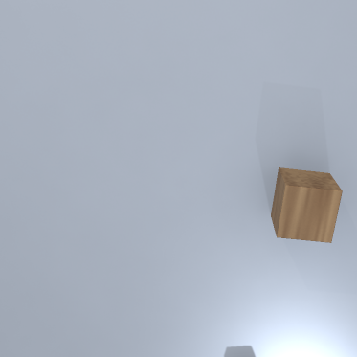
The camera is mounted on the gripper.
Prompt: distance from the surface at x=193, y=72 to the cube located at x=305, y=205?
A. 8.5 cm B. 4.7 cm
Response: A

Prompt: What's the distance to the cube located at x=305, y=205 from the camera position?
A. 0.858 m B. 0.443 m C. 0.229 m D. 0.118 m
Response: C

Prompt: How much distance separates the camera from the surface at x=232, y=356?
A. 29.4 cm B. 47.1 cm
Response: A

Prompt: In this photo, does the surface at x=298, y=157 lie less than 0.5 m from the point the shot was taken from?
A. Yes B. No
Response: A

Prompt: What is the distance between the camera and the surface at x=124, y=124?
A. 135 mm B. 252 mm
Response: B

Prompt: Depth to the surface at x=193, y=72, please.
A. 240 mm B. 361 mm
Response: A

